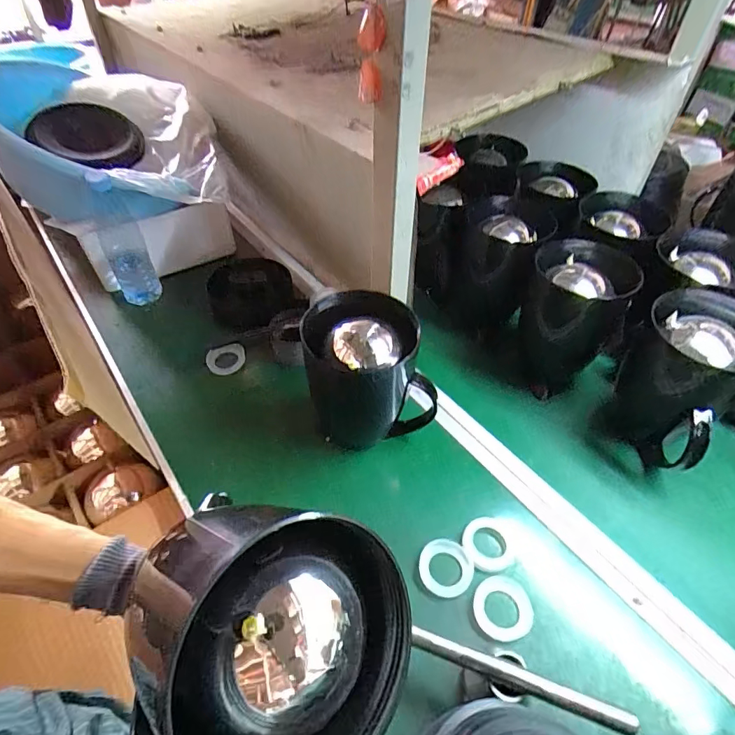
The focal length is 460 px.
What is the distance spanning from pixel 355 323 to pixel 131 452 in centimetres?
43.4

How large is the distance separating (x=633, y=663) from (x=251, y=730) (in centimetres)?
42.7

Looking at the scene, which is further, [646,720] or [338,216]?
[338,216]

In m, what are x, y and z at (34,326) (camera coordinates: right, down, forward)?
(-0.670, -0.082, 0.919)

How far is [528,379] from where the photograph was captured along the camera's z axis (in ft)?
2.26

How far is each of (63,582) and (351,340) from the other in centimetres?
33.5

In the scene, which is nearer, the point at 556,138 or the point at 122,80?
the point at 556,138

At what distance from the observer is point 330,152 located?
65.4cm

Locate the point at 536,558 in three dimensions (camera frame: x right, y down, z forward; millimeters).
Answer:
(199, 224, 537)

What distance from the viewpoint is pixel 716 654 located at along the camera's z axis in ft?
1.48

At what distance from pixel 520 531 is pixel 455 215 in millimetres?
479

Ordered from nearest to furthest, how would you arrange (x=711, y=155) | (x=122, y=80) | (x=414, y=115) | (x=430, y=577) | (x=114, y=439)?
(x=414, y=115)
(x=430, y=577)
(x=114, y=439)
(x=122, y=80)
(x=711, y=155)

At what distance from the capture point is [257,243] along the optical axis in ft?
3.19

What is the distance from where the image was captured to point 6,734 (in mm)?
339

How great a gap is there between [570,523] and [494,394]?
227mm

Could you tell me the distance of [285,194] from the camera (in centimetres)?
88.0

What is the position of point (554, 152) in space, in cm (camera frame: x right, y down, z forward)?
(33.6, -38.7, 82.2)

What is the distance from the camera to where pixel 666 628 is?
0.47 meters

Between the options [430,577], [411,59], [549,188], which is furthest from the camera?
[549,188]

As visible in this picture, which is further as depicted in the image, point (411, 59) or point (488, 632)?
point (488, 632)

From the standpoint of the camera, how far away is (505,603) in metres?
0.48

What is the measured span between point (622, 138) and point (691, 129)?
2.230 feet

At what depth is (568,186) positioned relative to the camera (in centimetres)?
77.9
